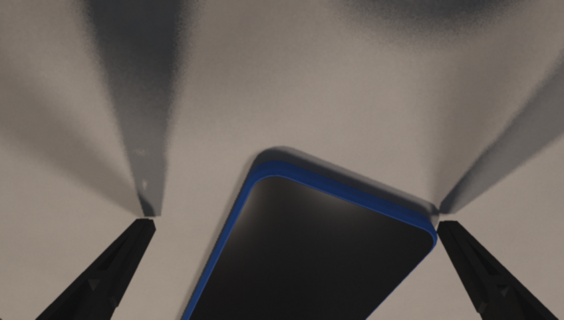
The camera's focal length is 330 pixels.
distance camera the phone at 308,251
12.6 cm

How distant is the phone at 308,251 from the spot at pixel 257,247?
1.9 cm

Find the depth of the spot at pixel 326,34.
9.3 cm

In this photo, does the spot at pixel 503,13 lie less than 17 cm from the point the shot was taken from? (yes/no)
yes

